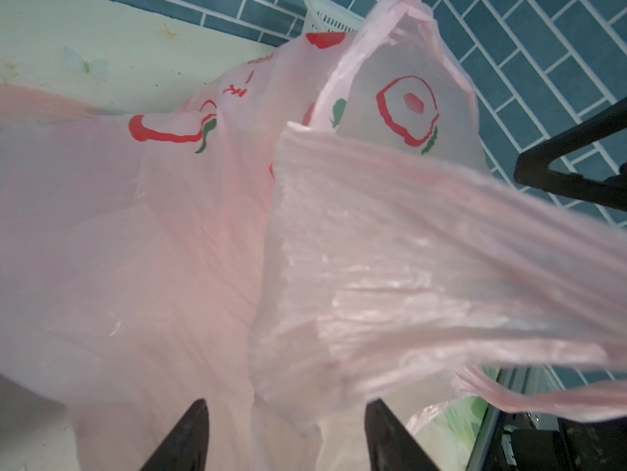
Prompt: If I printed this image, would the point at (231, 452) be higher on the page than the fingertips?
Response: No.

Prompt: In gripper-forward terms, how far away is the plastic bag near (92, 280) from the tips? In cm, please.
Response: 11.6cm along the approach axis.

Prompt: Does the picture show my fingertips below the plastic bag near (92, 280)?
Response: Yes.

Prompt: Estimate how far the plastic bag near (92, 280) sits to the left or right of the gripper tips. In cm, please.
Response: Close to 15.3cm to the left.

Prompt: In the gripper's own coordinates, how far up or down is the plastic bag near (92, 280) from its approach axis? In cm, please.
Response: Move the gripper 2.8cm down.

